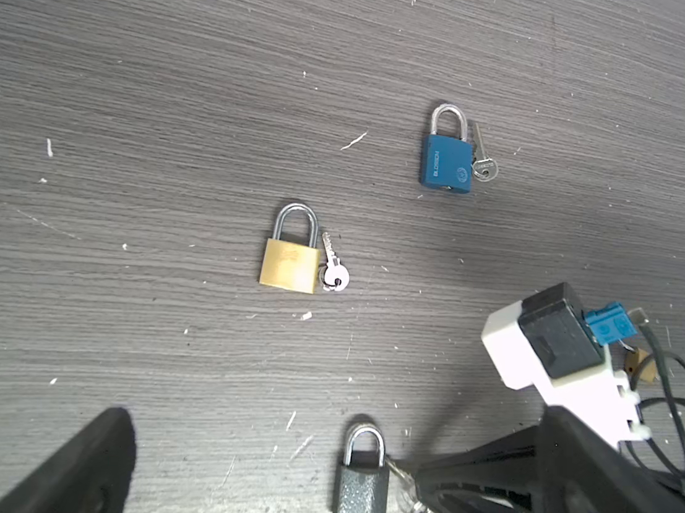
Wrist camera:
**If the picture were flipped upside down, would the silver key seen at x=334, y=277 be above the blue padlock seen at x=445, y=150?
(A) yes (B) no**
(A)

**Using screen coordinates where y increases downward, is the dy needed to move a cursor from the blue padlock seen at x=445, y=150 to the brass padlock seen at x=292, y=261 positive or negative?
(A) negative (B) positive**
(B)

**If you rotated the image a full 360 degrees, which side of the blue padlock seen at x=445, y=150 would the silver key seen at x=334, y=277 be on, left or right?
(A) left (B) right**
(A)

